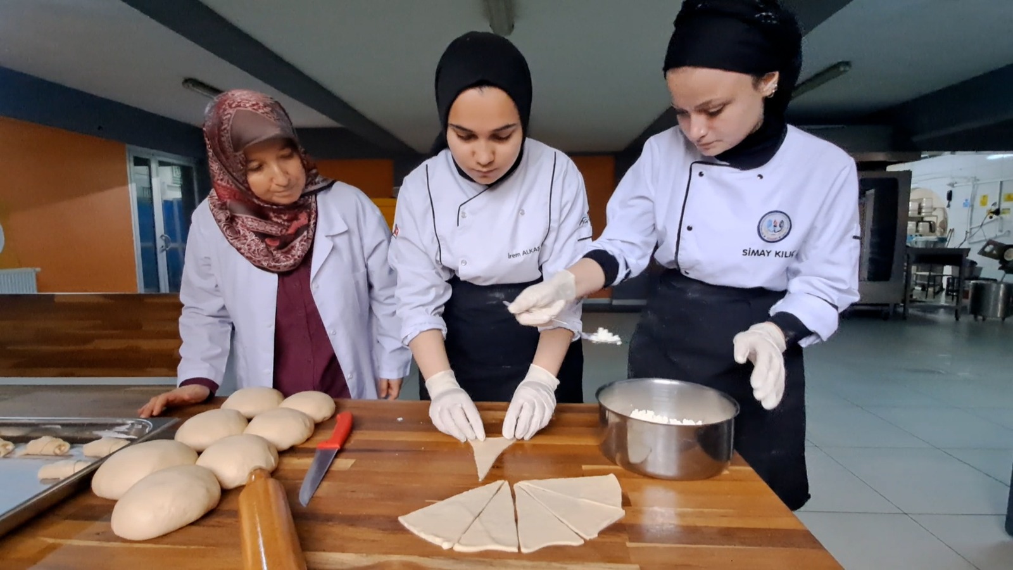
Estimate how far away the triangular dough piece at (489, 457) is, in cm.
81.7
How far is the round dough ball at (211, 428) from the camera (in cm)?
84.7
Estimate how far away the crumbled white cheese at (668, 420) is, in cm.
89.1
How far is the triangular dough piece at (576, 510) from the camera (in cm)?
64.7
